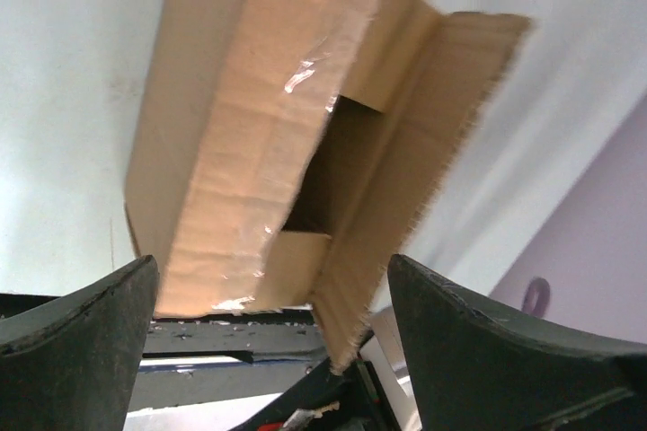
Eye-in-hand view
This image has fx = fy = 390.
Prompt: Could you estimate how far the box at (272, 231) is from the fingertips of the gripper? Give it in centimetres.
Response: 3.7 cm

